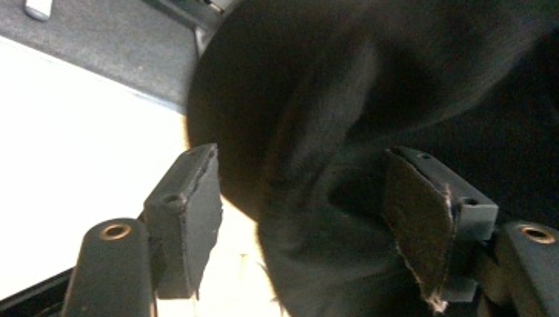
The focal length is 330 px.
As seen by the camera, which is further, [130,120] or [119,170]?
[130,120]

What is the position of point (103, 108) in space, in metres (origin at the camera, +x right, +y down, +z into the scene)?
(-0.204, -0.058, 0.381)

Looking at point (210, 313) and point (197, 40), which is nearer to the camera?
point (210, 313)

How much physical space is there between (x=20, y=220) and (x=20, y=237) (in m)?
0.014

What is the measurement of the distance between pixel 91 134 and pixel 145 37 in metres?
1.306

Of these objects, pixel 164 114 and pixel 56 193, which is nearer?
pixel 56 193

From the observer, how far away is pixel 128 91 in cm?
124.0

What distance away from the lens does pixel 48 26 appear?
1115 mm

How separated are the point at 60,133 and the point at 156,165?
10.5cm

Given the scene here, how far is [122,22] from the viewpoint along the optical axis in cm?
141.4

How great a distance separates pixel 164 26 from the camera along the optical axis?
5.369 feet

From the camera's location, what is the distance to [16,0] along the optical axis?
107.1cm

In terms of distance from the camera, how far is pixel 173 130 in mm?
450

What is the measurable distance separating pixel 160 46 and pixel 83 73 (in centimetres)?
48.3

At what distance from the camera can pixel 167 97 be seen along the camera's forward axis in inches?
54.29

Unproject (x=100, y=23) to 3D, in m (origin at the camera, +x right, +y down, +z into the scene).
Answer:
(-0.718, -0.542, 1.313)

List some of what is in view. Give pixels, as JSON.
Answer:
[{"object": "dark black fabric hat", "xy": [378, 91]}]

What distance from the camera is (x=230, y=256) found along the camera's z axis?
48.3 cm
